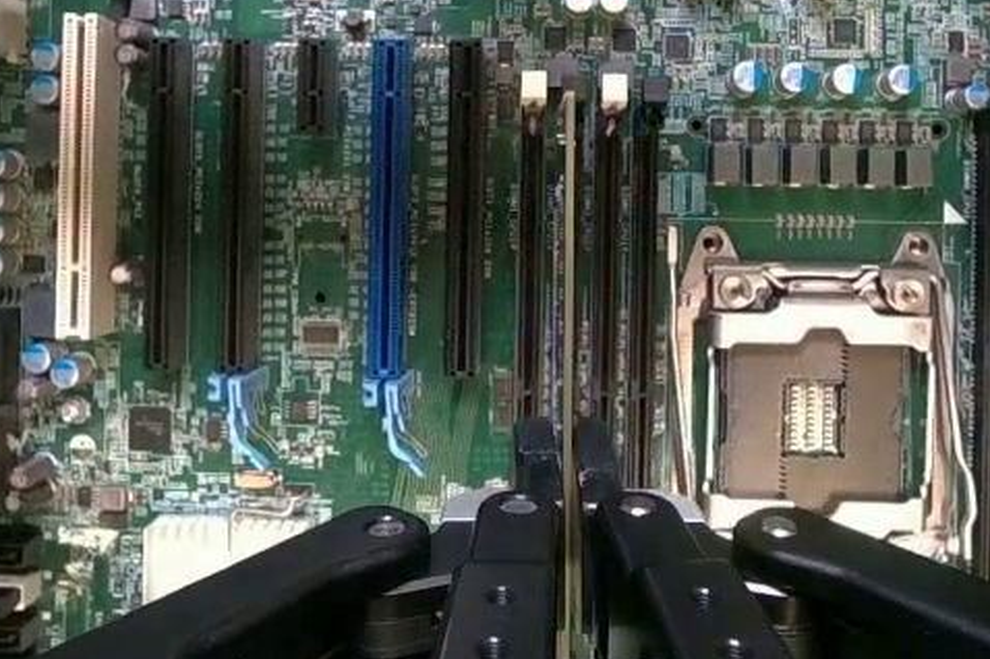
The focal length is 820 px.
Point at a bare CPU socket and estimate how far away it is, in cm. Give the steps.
Pixel: (808, 392)
Edge pixels: (711, 380), (934, 385)
Apparent size = √((934 - 711)² + (385 - 380)²) = 223 px
True size ≈ 6.1 cm
Distance = focal length × true size / apparent size = 820 × 6.1 / 223 = 22.4 cm
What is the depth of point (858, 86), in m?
0.222
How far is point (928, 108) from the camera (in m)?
0.222
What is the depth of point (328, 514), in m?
0.224
